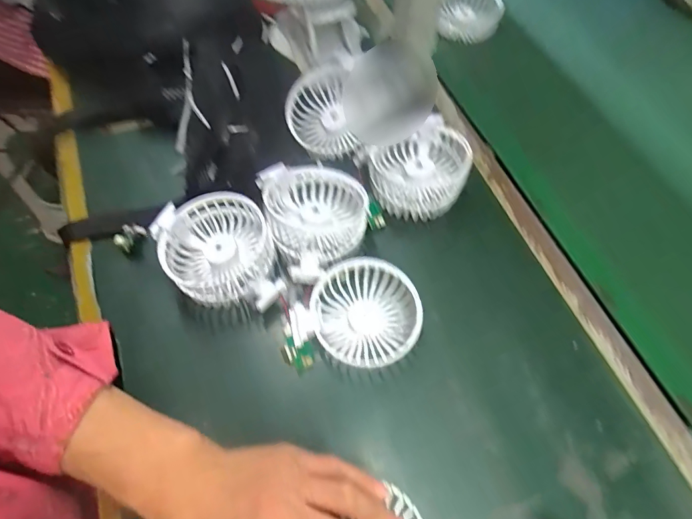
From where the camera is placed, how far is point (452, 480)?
0.322 m

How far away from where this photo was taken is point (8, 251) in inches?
47.19

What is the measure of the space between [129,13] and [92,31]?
5.7 centimetres

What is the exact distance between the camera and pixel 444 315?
1.205ft

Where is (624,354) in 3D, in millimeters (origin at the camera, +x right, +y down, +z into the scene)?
(240, 82, 365)

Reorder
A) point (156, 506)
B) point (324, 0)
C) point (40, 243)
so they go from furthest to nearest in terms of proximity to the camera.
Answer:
point (40, 243) → point (324, 0) → point (156, 506)

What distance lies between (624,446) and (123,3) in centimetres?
64.9

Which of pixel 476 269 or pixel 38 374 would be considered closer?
pixel 38 374

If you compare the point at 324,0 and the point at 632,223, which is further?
the point at 632,223

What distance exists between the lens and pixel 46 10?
48.9cm

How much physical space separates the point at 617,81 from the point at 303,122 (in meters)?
0.824

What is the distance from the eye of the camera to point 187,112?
387 millimetres

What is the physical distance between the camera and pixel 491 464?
12.64 inches

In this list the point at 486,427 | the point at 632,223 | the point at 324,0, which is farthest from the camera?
the point at 632,223

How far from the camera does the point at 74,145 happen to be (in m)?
0.469

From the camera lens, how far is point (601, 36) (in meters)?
0.864

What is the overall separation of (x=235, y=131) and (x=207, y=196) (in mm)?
66

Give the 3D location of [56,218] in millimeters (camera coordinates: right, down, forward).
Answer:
(-786, -111, 1132)

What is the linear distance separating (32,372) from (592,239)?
104.1 cm

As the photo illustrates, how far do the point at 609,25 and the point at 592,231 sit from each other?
0.425m

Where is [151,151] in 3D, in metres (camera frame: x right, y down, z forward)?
(-0.211, -0.117, 0.453)

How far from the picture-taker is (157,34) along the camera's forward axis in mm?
465
